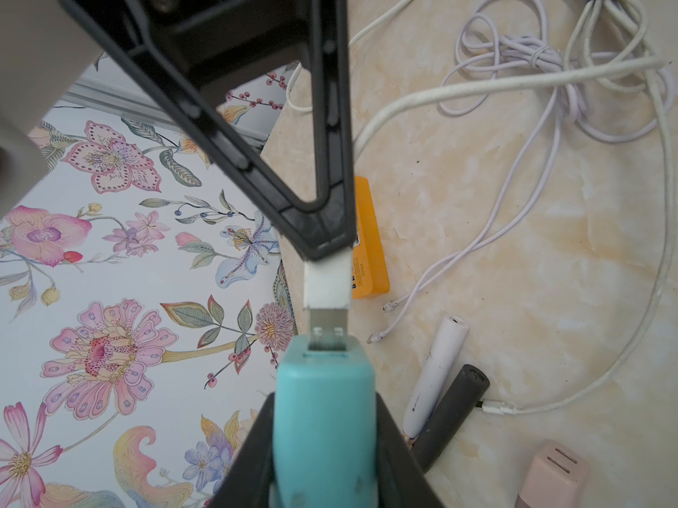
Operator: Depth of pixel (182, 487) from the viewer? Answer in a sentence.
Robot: Looking through the camera, pixel (182, 487) is about 36.3 cm away.
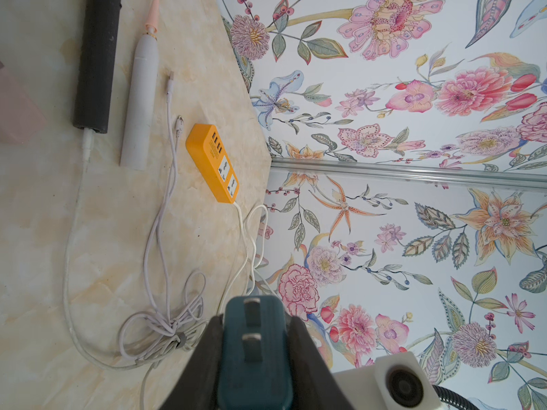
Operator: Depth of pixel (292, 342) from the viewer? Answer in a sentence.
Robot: Looking through the camera, pixel (292, 342) is about 6.8 cm away.
